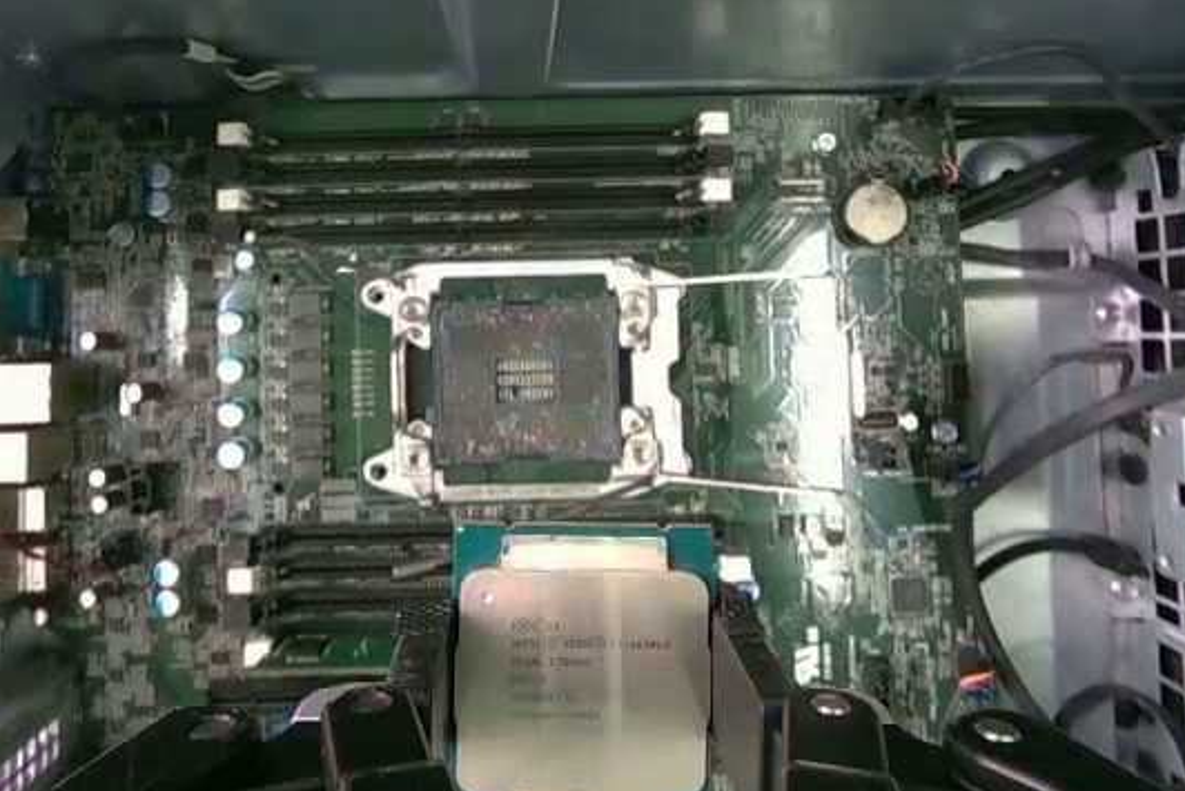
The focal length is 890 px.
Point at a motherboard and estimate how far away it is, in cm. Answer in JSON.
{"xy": [377, 324], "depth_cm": 28.3}
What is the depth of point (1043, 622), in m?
0.295
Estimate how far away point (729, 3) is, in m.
0.214
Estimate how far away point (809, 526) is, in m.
0.283
